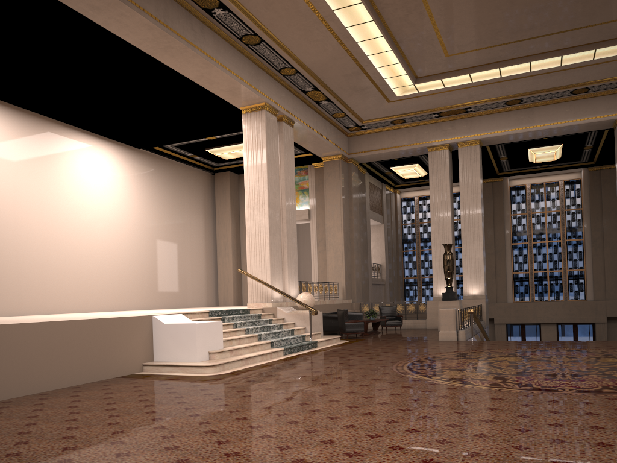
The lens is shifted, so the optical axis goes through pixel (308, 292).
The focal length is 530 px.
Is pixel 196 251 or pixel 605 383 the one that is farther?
pixel 196 251

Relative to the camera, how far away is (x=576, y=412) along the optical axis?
5.05m

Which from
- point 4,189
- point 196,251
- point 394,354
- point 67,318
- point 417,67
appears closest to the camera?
point 67,318

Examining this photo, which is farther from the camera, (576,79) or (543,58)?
(576,79)

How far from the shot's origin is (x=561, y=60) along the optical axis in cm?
1420

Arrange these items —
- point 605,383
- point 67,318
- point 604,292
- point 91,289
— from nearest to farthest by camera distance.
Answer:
1. point 605,383
2. point 67,318
3. point 91,289
4. point 604,292

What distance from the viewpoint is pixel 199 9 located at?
10995 mm

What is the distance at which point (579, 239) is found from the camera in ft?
76.5

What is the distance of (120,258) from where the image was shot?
16.8m

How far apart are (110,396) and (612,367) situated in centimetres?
716

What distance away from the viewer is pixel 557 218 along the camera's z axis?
23685mm

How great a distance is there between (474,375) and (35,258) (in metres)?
11.7

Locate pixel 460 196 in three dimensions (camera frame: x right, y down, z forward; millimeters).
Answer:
(5225, -3303, 18231)

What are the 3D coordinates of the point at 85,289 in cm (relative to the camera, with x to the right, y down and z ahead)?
(-650, -8, 1545)

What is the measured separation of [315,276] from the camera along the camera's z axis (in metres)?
20.5

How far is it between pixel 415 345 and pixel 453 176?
1349 cm

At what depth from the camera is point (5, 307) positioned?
518 inches

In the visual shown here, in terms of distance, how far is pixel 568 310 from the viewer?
2262cm

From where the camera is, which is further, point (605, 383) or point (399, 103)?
point (399, 103)

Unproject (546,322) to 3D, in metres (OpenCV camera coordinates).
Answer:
(10.30, 1.31, 22.95)

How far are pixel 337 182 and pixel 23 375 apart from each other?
46.3 feet

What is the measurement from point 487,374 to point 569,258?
18.4m

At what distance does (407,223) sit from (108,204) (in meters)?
15.0
